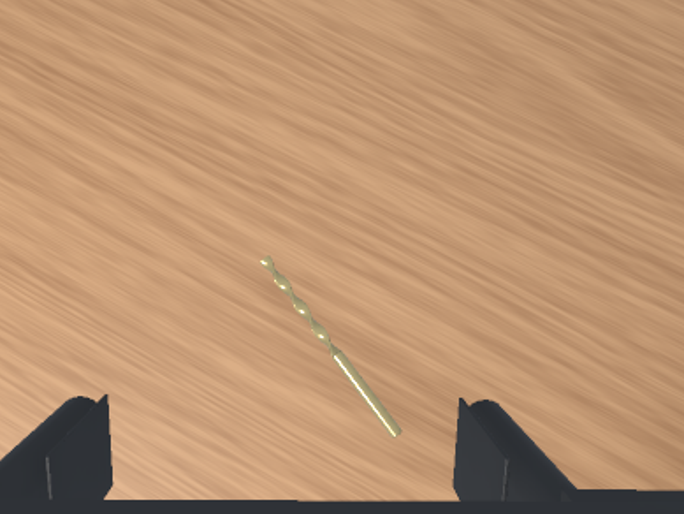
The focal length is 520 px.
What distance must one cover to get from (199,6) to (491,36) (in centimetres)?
8.0

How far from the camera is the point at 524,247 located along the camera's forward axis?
5.33 inches

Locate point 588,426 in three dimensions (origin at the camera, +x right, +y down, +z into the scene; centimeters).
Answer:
(6.0, 4.2, 12.9)

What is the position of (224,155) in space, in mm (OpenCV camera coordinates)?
(-32, -27, 139)

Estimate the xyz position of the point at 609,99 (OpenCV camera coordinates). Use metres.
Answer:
(0.070, -0.041, 0.142)

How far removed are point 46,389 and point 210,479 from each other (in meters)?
0.05

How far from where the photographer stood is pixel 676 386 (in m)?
0.13

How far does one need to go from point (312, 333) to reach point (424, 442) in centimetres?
3.9

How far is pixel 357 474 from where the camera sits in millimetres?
126

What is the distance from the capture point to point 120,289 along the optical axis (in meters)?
0.13

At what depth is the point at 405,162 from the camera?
139 mm

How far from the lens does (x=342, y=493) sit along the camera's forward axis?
0.411ft

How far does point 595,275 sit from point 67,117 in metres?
0.15

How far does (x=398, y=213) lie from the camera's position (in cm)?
13.7

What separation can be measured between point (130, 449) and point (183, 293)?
0.138ft

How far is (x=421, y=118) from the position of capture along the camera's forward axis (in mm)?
141

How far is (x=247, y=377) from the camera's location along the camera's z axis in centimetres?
13.0
